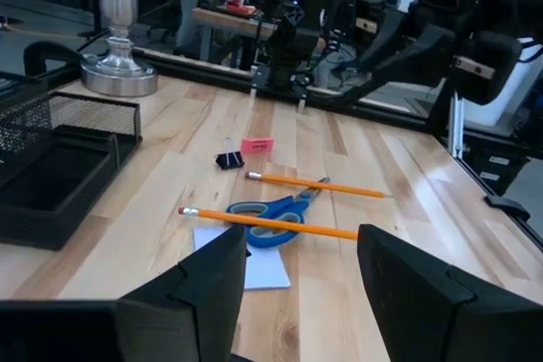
If someone wants to set a spoon beside the binder clip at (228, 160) on the same side as the gripper, which side, right or left, in the camera's view should they use? -> right
Suppose the organizer at (41, 152) gets nudged to the right in the picture; would it end up more centred? -> yes
Relative to the gripper in the camera image, which side does the binder clip leave unoccupied, right or left? -> right
To centre the organizer at (41, 152) in view, should the wrist camera pan right or left? -> left
